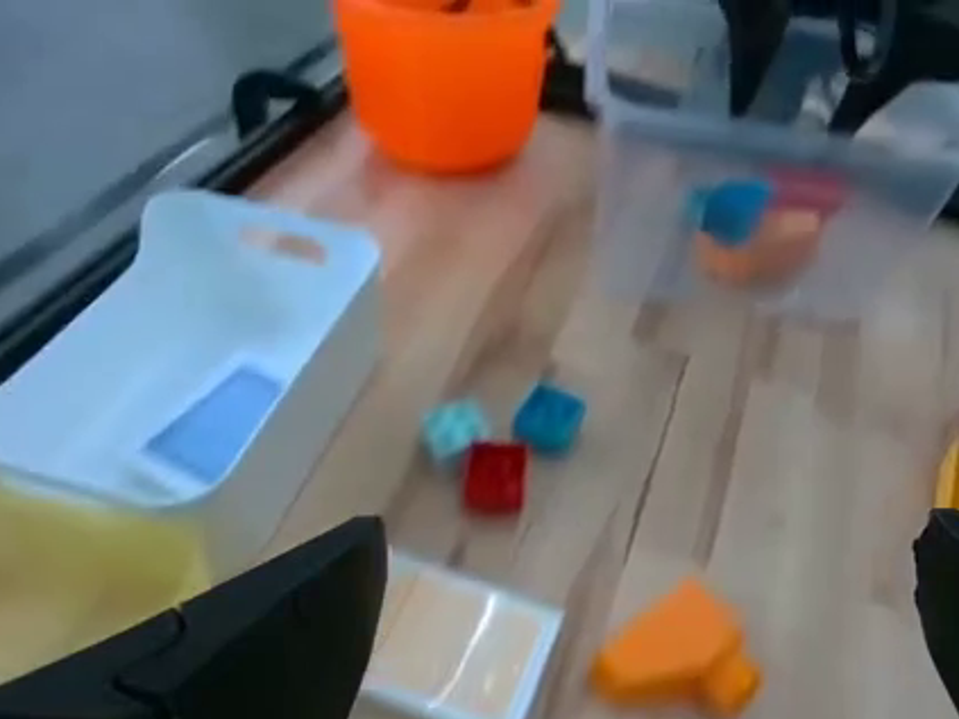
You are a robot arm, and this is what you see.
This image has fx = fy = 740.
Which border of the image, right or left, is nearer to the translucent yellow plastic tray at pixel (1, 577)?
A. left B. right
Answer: A. left
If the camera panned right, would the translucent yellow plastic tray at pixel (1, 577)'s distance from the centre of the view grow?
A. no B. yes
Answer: B. yes
